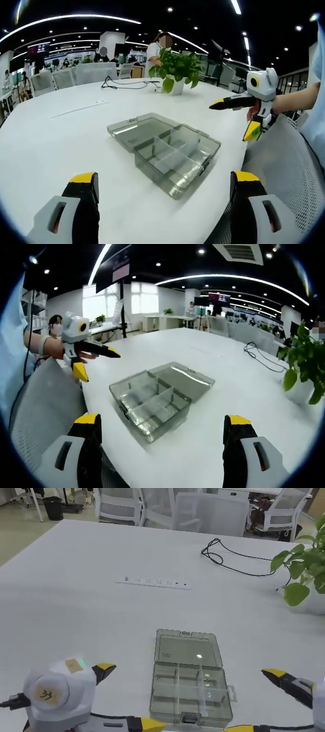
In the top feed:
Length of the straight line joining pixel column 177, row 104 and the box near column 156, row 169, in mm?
471 mm

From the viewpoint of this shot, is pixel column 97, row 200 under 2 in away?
nope

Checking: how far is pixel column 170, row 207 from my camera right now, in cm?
15 cm

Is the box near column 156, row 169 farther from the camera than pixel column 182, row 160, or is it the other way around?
pixel column 182, row 160

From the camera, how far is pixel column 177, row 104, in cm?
60 cm

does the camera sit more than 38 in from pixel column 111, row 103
nope

